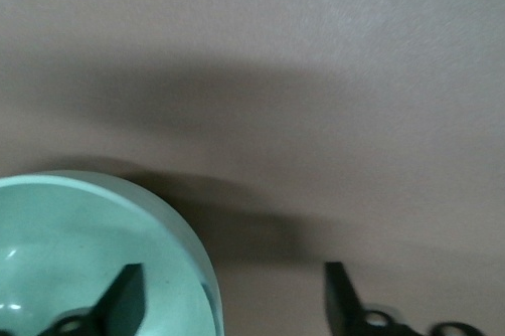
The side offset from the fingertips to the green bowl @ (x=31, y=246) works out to 9.8 cm left.
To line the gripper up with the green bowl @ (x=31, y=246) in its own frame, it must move 0.4 cm up.
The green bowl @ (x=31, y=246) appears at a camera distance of 18.3 cm.
